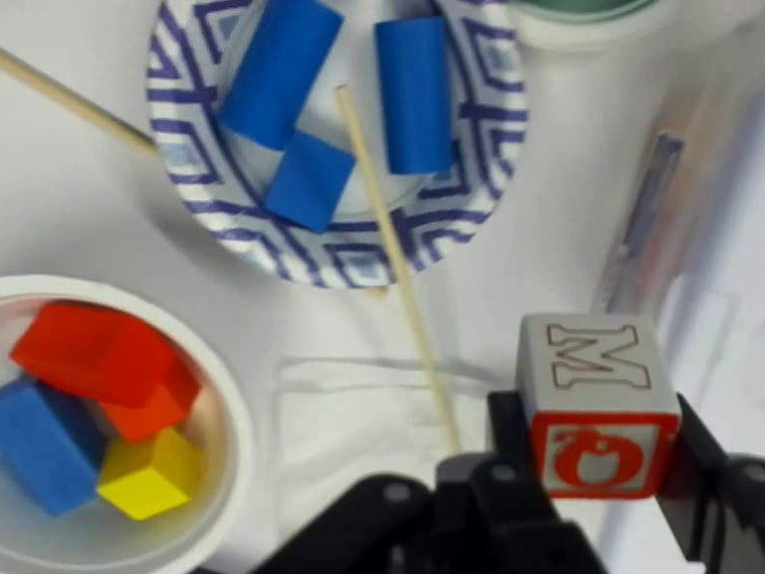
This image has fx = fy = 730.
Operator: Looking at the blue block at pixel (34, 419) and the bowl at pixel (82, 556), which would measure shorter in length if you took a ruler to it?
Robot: The blue block
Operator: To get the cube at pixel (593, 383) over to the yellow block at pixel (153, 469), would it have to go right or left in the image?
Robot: Left
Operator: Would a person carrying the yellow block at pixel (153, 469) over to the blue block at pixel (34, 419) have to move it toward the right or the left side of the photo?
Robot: Left
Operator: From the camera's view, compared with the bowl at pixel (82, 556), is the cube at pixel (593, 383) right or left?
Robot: Right
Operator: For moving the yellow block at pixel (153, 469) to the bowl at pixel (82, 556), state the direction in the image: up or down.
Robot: Down
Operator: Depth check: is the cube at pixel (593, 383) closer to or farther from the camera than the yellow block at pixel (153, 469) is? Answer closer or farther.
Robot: Closer
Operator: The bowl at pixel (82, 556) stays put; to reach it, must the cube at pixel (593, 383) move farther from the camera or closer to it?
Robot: Farther
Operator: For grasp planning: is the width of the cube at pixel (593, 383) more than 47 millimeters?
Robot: No
